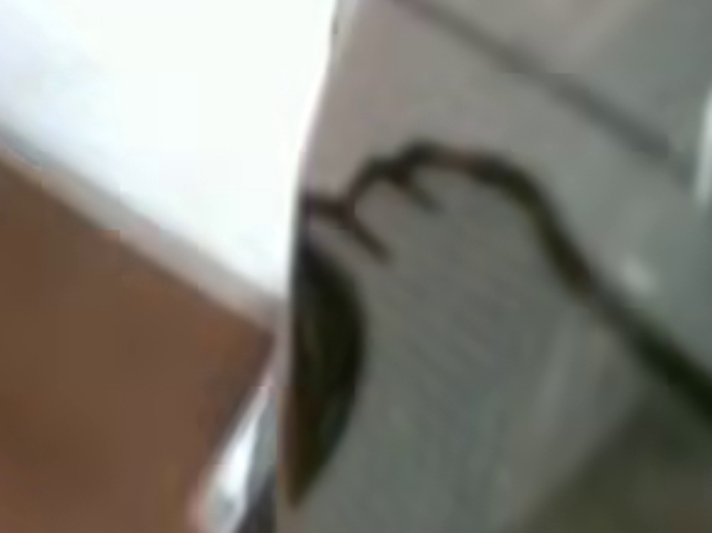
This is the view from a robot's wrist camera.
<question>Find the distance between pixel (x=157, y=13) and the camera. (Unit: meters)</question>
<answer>I'd estimate 0.476 meters.</answer>
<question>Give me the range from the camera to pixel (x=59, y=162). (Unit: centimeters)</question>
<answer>Pixel (x=59, y=162) sits about 61.5 centimeters away.</answer>
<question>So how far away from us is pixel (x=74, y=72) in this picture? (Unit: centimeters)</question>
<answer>54.9 centimeters, roughly.</answer>
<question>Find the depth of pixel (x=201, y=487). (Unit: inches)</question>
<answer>About 18.9 inches from the camera.</answer>
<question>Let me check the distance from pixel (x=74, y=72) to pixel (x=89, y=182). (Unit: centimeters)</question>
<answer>About 9.4 centimeters apart.</answer>
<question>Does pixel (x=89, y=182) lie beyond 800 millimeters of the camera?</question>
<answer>No</answer>
